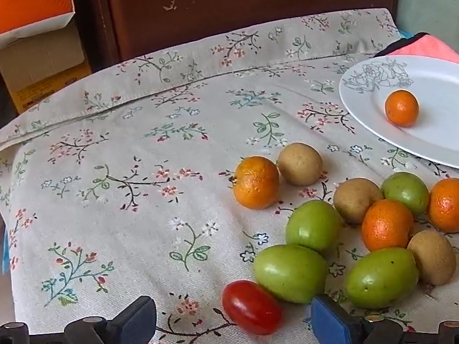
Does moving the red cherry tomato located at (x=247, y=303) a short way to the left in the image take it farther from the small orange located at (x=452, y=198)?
Yes.
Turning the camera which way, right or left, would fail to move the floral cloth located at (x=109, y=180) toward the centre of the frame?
Right.
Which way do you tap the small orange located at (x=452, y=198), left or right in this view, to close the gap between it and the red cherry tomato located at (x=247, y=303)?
Left.
